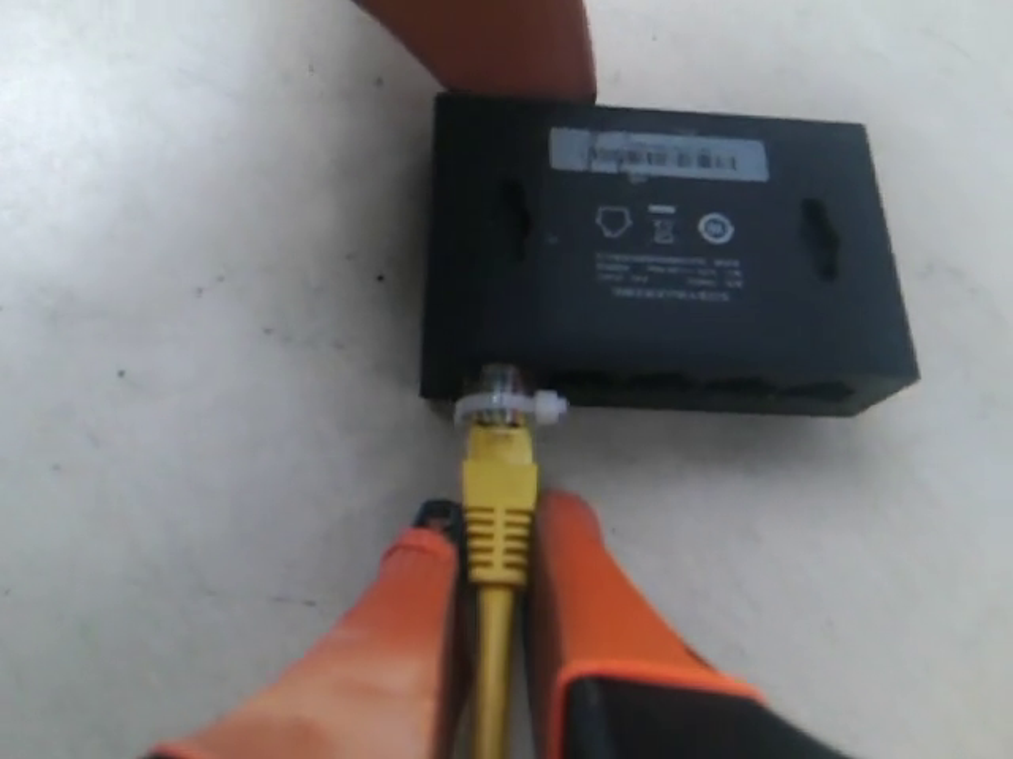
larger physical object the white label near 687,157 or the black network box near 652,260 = The black network box
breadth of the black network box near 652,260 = 2.0 inches
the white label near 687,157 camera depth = 5.3 inches
